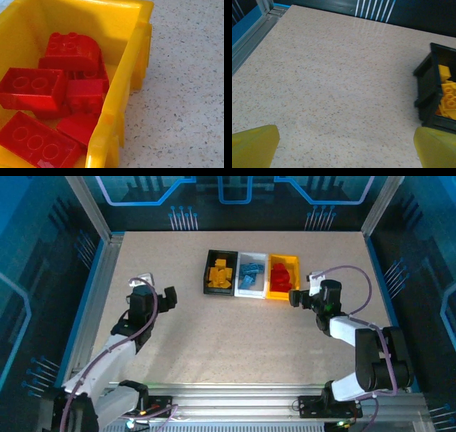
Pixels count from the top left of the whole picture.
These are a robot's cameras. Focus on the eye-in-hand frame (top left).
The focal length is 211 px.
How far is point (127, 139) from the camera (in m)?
0.197
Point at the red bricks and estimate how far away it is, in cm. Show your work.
Position in the image: (40, 108)
Edges: (29, 109), (31, 68)
Apparent span = sqrt((31 - 29)^2 + (109 - 68)^2) = 41 px
Real span: about 3.5 cm
Depth = focal length * real span / apparent span = 211 * 3.5 / 41 = 18.0 cm
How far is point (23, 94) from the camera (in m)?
0.160
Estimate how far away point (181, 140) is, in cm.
19.5
